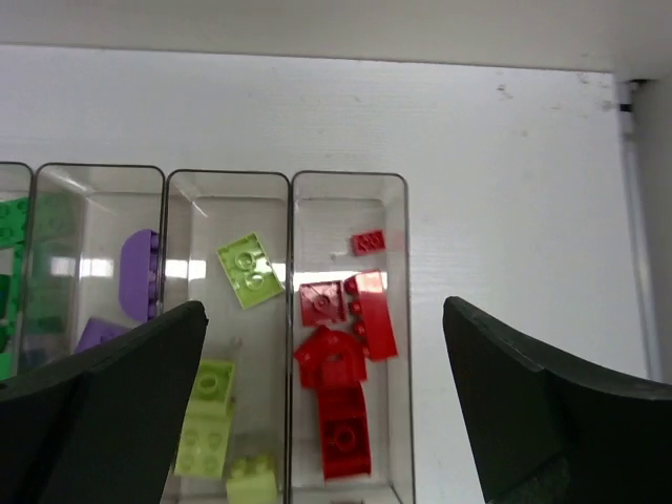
Input: How far does the arm still need to advance before the fingertips are even with the green brick at <244, 257>?
Output: 4 inches
Input: Left or right: where is the green brick at <244, 257> relative to the jaws?
Output: left
